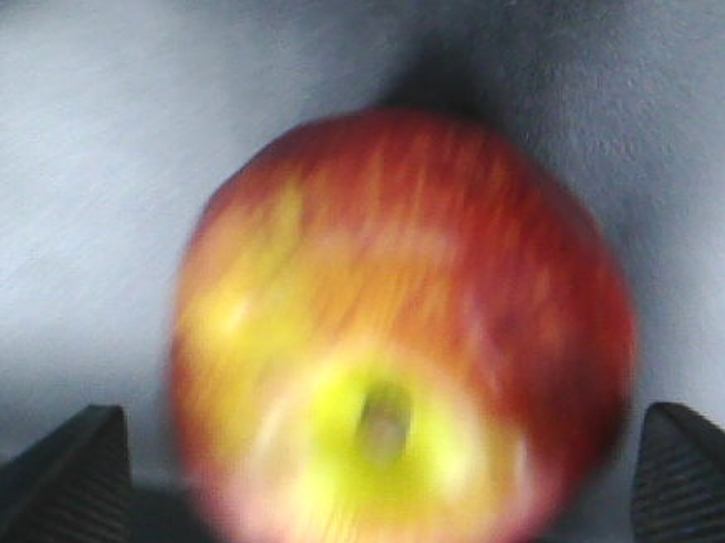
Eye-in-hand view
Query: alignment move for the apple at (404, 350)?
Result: right: 3 mm; up: 27 mm
